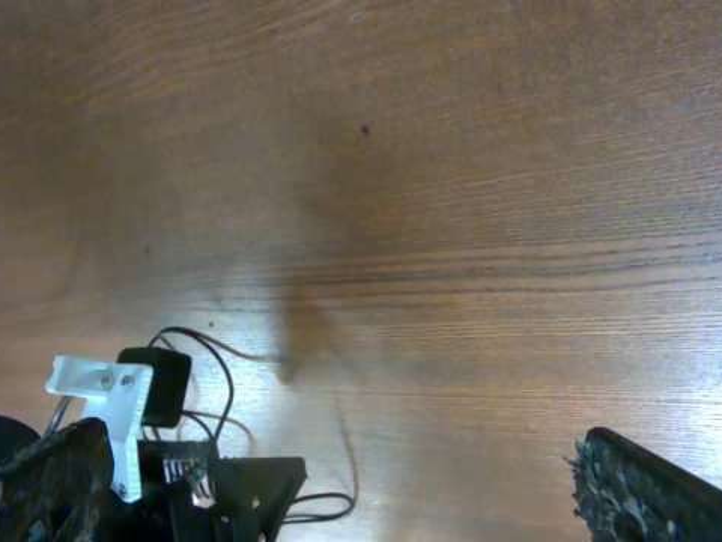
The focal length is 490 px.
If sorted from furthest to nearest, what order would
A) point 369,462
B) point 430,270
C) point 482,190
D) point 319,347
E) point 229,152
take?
point 369,462 > point 319,347 > point 229,152 > point 430,270 > point 482,190

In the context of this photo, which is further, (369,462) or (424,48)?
(369,462)

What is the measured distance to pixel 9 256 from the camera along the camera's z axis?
1.486 feet

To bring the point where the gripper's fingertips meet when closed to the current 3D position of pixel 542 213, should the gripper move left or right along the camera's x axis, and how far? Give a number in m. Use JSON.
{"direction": "right", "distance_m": 0.100}

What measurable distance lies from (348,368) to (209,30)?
0.789 feet

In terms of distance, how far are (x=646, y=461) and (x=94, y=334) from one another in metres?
0.475

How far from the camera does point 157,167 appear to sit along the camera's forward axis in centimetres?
35.0

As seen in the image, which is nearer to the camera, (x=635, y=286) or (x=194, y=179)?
(x=635, y=286)

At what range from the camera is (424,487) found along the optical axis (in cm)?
37.0

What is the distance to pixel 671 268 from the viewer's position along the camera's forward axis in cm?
25.3

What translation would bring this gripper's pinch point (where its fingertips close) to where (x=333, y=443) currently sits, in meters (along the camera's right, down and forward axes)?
(-0.020, 0.103, 0.294)

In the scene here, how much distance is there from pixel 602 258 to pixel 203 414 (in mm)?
345

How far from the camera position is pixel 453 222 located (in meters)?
0.285

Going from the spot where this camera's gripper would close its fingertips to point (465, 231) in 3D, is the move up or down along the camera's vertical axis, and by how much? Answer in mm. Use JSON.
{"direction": "up", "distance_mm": 58}

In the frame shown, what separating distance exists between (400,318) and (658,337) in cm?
14.6

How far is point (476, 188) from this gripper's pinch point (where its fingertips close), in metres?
0.207

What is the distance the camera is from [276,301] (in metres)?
0.355

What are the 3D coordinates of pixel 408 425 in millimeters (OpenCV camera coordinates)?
(34, 111, 354)

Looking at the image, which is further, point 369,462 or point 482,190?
point 369,462

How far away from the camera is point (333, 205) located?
310 millimetres

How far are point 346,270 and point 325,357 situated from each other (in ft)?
0.244

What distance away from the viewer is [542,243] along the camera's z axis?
27.2 centimetres

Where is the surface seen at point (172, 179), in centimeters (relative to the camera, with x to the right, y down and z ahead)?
(-13.6, -6.6, 34.9)

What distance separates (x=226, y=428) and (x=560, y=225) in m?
0.324

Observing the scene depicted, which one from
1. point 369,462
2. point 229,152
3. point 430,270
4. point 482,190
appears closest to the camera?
point 482,190

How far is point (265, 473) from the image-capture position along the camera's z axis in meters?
0.277

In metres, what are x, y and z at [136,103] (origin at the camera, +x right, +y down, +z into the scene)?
(-0.157, -0.117, 0.336)
